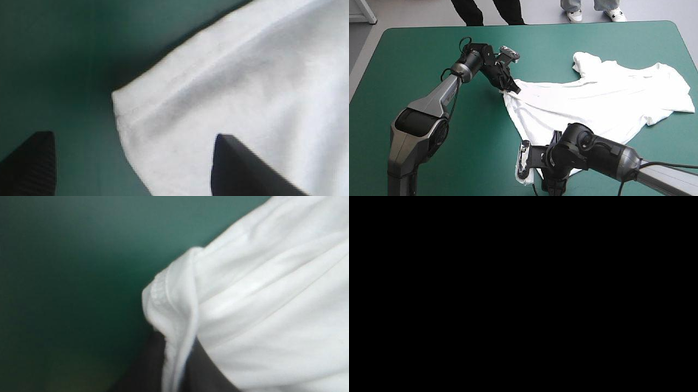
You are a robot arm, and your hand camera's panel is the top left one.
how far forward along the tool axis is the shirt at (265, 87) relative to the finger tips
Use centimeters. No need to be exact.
Approximately 6 centimeters.
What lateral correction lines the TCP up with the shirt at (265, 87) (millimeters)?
For the shirt at (265, 87): 66 millimeters to the right.
